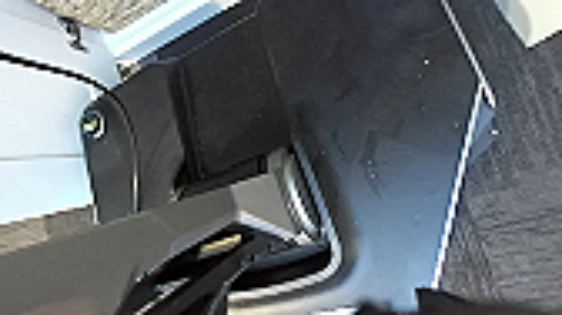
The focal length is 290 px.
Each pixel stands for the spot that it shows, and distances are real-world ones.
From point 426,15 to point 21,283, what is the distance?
1.488 ft

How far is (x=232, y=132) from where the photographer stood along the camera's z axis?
495 mm

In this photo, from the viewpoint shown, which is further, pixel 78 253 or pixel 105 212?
pixel 105 212

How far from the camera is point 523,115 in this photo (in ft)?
1.872

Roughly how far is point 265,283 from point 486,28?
645 millimetres

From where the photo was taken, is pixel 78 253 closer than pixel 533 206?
Yes

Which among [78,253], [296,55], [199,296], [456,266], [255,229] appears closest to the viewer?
[78,253]

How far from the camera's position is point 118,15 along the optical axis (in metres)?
0.701

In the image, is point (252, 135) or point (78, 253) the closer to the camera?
point (78, 253)

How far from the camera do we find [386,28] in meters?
0.388

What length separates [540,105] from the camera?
1.842 ft

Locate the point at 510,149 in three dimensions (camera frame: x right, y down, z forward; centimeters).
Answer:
(47.4, -2.2, 58.0)

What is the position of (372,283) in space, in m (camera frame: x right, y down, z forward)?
(0.129, 0.158, 0.375)

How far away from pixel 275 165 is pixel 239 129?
0.165 meters

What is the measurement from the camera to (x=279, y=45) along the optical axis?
44.4cm

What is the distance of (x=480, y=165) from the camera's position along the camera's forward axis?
1.959 ft

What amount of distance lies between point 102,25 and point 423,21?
28.60 inches

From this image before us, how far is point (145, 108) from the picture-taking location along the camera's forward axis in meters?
0.533

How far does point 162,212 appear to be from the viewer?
180 mm

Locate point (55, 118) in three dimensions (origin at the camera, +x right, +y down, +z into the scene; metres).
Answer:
(-0.451, -0.085, 0.601)

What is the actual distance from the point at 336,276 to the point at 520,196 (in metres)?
0.457

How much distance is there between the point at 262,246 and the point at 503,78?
1.987 ft

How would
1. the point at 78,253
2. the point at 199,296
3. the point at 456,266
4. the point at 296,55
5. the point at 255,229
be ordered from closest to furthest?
the point at 78,253 → the point at 199,296 → the point at 255,229 → the point at 296,55 → the point at 456,266
